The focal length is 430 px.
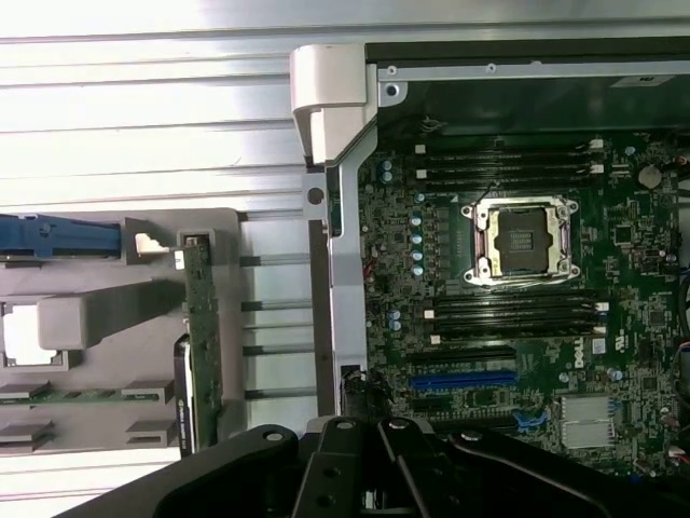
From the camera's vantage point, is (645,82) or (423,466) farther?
(645,82)

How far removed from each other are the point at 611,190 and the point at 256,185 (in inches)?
12.20

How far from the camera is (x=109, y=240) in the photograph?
1.035 feet

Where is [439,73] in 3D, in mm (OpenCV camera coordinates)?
(47, -95, 210)

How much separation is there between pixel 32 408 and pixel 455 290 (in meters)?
0.381

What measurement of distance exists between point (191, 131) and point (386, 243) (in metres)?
0.197

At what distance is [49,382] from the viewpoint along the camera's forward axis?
36.6 cm

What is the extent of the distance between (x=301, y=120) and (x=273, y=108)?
0.164 meters

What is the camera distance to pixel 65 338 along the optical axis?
9.02 inches

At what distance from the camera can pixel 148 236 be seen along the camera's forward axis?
0.358 meters

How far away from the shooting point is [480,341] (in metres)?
0.364

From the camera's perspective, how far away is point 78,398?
34.8 centimetres

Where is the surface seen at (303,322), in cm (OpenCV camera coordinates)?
(-3.6, 5.2, 38.0)

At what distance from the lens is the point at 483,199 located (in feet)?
1.179

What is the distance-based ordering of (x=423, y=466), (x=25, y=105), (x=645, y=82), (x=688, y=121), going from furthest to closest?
(x=25, y=105)
(x=688, y=121)
(x=645, y=82)
(x=423, y=466)

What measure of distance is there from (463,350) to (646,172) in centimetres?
22.0

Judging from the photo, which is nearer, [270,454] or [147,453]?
[270,454]

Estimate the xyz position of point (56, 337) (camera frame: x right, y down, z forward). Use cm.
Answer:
(-15.7, 4.0, 22.9)

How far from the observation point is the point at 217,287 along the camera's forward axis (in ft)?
1.219

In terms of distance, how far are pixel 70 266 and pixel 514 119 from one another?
1.259ft

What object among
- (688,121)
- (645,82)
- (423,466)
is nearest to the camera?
(423,466)

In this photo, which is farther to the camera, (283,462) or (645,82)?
(645,82)

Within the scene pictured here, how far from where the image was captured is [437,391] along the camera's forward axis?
1.200ft
